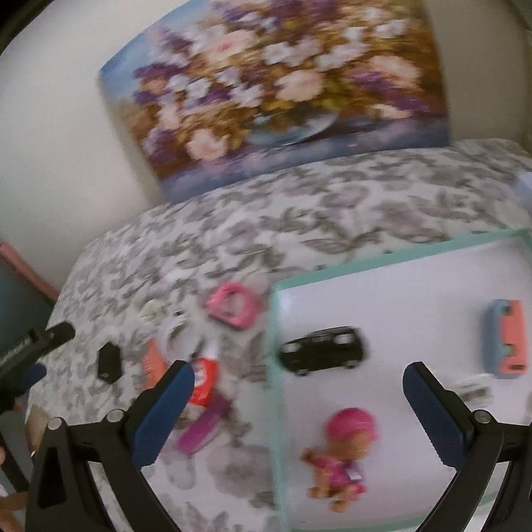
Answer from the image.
Input: What would the black toy car at column 329, row 348 measure tip to tip? Tell me briefly.
Output: My estimate is 7.0 cm.
